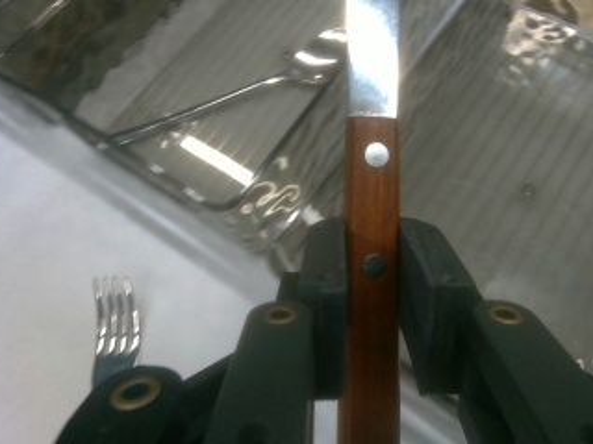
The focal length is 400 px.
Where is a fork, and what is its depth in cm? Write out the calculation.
Location: (117, 337)
Edges: (97, 331), (139, 331)
Apparent size = 139 - 97 = 42 px
Actual size ≈ 2.5 cm
Depth = focal length * actual size / apparent size = 400 * 2.5 / 42 = 23.8 cm
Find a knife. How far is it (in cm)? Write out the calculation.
Location: (369, 402)
Edges: (347, 222), (397, 222)
Apparent size = 397 - 347 = 50 px
Actual size ≈ 1.1 cm
Depth = focal length * actual size / apparent size = 400 * 1.1 / 50 = 8.8 cm
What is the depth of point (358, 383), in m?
0.085
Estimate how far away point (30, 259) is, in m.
0.242
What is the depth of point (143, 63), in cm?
28.9
